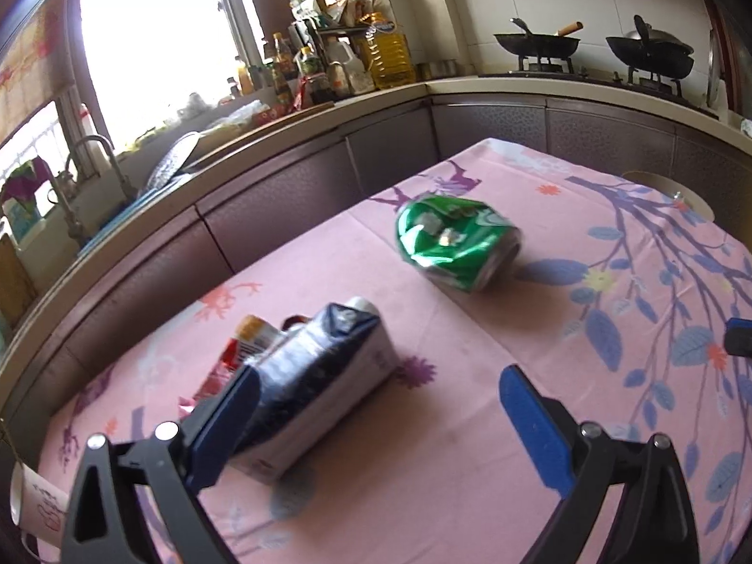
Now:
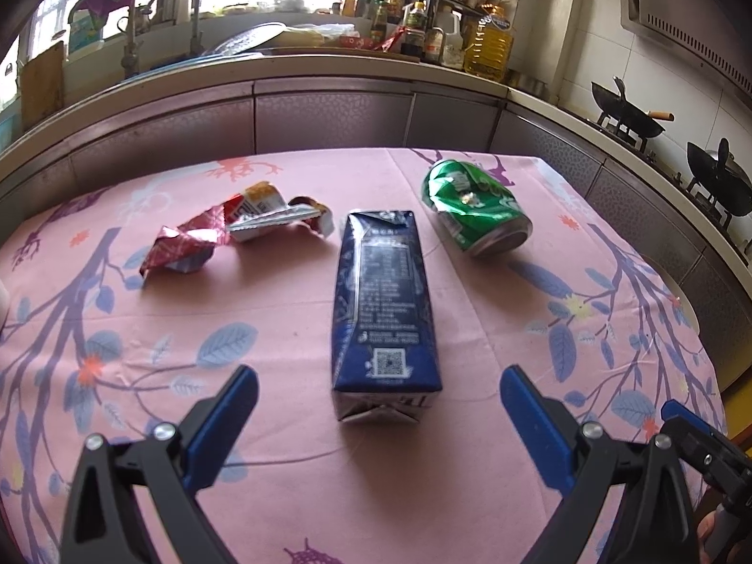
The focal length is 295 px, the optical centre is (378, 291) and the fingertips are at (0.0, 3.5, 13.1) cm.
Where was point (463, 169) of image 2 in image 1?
[427, 207]
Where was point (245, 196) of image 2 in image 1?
[238, 339]
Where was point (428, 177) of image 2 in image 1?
[398, 232]
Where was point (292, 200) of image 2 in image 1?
[284, 324]
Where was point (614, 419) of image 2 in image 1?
[678, 372]
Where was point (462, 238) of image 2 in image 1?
[460, 283]
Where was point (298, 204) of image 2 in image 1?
[292, 326]
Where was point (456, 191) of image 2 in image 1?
[431, 235]
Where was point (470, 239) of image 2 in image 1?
[469, 279]
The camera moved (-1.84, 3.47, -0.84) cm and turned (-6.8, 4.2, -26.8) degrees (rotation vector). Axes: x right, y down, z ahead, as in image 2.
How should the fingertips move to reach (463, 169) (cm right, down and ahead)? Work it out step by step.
In image 1: (427, 207)
Lens distortion: too large to triangulate
Depth ≈ 24.3 cm
Right of the camera ≈ 7.7 cm
Down from the camera ≈ -11.0 cm
From the fingertips = (right, down, depth) - fingertips = (7.7, -11.0, 24.3) - (0.0, 3.5, 13.1) = (7.7, -14.5, 11.2) cm
Would closing now pinch that exact spot? no
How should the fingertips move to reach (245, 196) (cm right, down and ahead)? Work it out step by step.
In image 1: (238, 339)
Lens distortion: too large to triangulate
Depth ≈ 22.4 cm
Right of the camera ≈ -11.4 cm
Down from the camera ≈ -8.1 cm
From the fingertips = (right, down, depth) - fingertips = (-11.4, -8.1, 22.4) - (0.0, 3.5, 13.1) = (-11.4, -11.6, 9.3) cm
Would closing now pinch that exact spot? no
